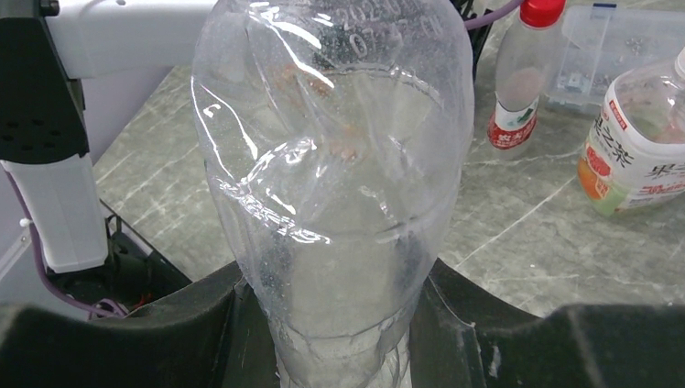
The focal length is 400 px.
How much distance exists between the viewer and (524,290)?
0.429m

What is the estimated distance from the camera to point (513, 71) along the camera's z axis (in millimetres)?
351

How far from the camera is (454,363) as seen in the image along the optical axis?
61 millimetres

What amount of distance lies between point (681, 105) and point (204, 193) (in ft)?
1.929

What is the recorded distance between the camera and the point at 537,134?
1.606 feet

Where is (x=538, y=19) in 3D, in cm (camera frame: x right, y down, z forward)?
(15.2, -13.5, 29.7)

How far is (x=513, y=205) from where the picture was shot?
0.467m

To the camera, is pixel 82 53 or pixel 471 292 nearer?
pixel 471 292

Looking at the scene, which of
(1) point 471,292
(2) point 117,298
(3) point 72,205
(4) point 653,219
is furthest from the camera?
(2) point 117,298

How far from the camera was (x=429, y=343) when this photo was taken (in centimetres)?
8.5

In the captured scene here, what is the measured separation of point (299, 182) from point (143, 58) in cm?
28.5

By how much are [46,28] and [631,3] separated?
25.67 inches

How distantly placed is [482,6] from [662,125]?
0.620ft

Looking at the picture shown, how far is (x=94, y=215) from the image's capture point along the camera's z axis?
1.352 ft

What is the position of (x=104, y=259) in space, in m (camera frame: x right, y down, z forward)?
(-0.280, 0.077, 0.481)

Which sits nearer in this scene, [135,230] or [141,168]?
[135,230]

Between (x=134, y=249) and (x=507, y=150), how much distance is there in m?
0.563

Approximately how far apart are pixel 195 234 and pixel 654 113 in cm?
57.1

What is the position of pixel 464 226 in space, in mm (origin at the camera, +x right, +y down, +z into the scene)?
(149, 39, 477)

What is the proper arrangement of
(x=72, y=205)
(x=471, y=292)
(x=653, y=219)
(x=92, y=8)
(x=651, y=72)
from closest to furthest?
(x=471, y=292)
(x=92, y=8)
(x=651, y=72)
(x=72, y=205)
(x=653, y=219)

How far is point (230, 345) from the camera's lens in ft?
0.267

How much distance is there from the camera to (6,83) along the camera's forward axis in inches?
10.40
